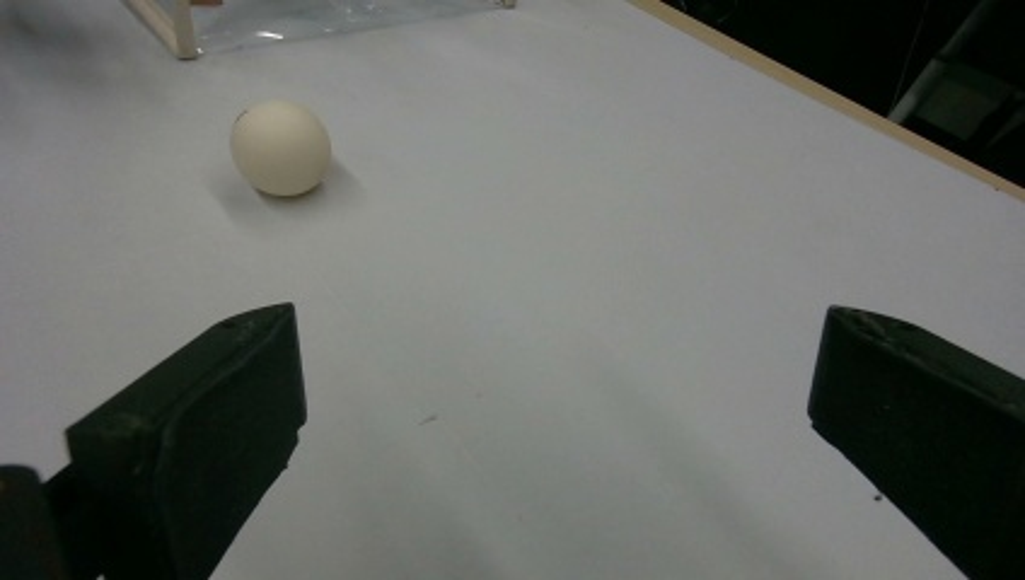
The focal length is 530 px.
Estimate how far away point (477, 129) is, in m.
0.290
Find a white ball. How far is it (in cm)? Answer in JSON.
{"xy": [279, 134], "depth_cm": 20.8}
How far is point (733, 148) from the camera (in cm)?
32.0
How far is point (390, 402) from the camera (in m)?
0.172
